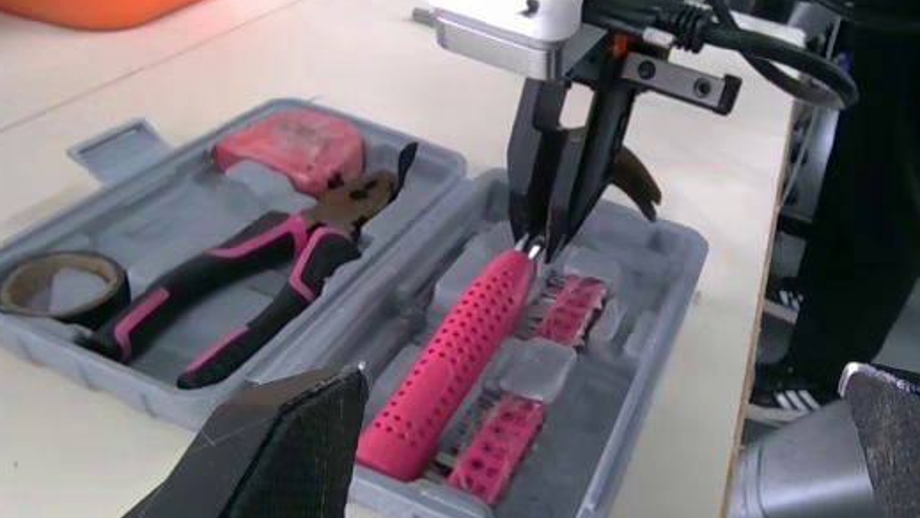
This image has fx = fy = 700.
The pink handle near <397, 444> and the pliers near <319, 236>: which of them is farther from the lens? Return JSON. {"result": "pliers"}
If you measured straight from the tape roll near <36, 290> to the pliers near <319, 236> with a ruler, what would you get? (Unit: inches) A rough figure will do. Return JSON. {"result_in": 4}
I'd like the distance from the camera to the tape roll. (Unit: inches) A rough figure will do. Return JSON. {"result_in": 10}
